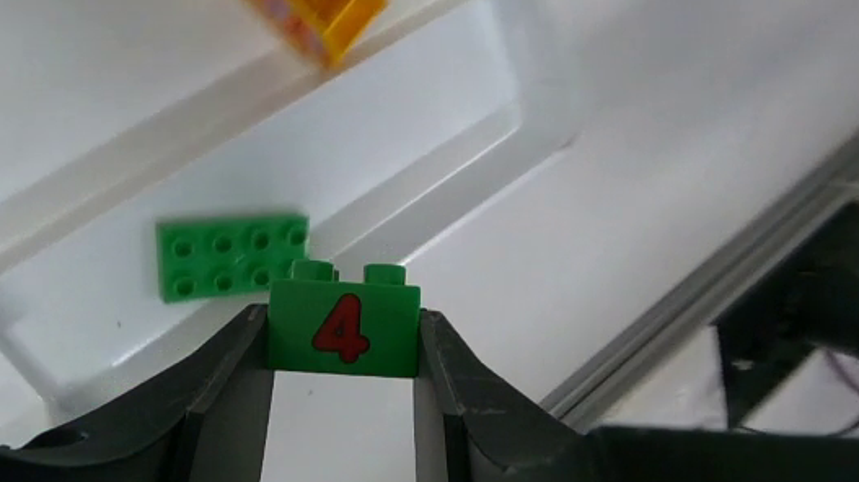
Can I get the width of the flat green plate? Tell me briefly. -> 3.4 cm
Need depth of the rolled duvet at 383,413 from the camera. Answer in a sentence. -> I can't see the rolled duvet here.
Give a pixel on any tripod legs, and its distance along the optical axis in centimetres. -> I can't tell, because I don't see any tripod legs.
